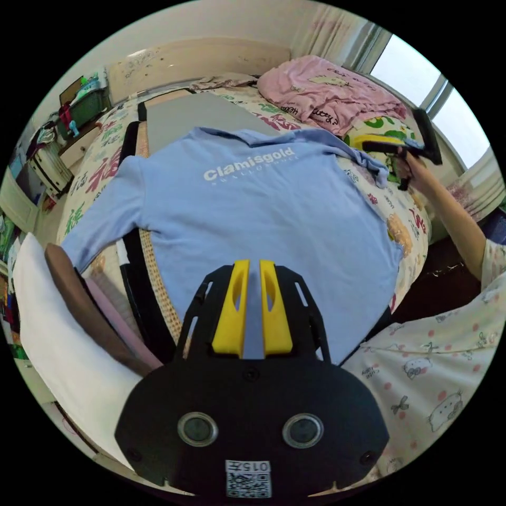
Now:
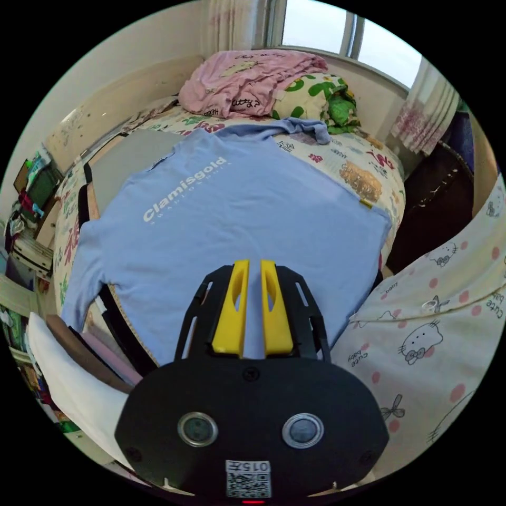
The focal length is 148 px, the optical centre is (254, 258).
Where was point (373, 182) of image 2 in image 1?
[407, 239]
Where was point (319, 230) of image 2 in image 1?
[364, 267]
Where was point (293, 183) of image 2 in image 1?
[355, 216]
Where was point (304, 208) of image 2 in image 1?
[359, 243]
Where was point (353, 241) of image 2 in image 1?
[383, 286]
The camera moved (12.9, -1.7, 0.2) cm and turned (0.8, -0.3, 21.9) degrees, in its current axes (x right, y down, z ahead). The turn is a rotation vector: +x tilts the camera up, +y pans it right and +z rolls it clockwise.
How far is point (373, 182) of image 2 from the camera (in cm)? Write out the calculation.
Same point in image 1: (407, 239)
Lens distortion: too large to triangulate
Estimated depth: about 44.2 cm
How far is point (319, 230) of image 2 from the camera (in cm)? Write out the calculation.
Same point in image 1: (364, 267)
Lens distortion: too large to triangulate
Estimated depth: about 32.0 cm
